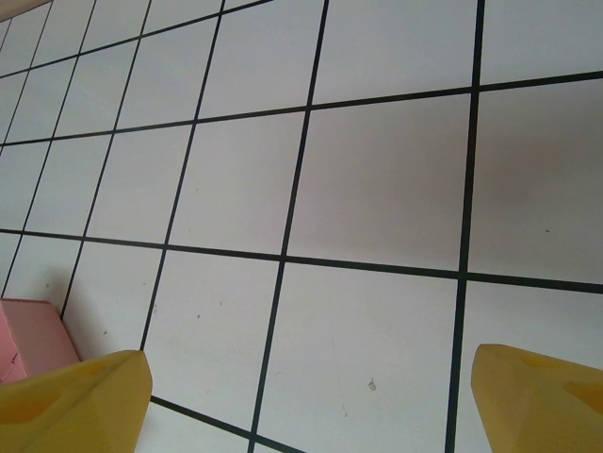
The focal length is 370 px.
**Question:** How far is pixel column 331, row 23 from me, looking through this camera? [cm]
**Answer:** ~25.4 centimetres

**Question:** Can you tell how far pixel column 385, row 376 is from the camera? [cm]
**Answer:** ~18.1 centimetres

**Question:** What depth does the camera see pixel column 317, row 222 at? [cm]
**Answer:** ~22.0 centimetres

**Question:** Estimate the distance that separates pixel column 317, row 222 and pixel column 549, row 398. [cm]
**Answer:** ~16.2 centimetres

